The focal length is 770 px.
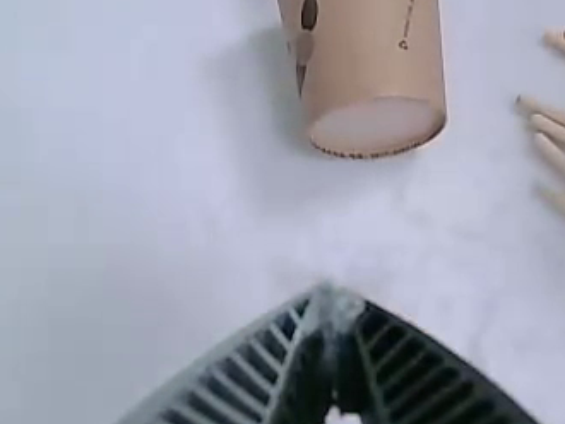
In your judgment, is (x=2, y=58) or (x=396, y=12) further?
(x=2, y=58)

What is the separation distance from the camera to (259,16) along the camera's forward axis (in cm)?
35.1

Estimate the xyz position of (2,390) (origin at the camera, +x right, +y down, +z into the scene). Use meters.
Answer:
(-0.100, 0.064, 0.301)

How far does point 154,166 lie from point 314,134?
0.281ft

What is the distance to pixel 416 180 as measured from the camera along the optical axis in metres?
0.29

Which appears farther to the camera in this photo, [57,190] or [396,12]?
[57,190]

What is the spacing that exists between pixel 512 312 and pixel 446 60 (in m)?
0.11

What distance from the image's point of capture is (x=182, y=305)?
0.30m

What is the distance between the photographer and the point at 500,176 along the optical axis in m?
0.28

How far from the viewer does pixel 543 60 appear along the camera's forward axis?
30.1 cm

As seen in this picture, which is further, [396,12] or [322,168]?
[322,168]

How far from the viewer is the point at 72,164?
13.38 inches

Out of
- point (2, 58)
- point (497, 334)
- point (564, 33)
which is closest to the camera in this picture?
point (497, 334)

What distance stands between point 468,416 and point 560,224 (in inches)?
7.42

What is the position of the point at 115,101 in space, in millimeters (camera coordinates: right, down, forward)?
(-73, -49, 350)

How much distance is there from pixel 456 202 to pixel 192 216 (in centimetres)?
10.4

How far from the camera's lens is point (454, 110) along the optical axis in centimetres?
30.2

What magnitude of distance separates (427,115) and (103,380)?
0.491ft

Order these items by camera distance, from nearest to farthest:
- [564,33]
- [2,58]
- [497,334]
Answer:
1. [497,334]
2. [564,33]
3. [2,58]

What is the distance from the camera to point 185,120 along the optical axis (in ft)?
1.10

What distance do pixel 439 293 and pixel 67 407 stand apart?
138 millimetres

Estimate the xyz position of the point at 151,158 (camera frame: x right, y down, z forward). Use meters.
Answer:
(-0.054, -0.023, 0.331)

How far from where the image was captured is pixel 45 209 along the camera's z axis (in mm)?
333
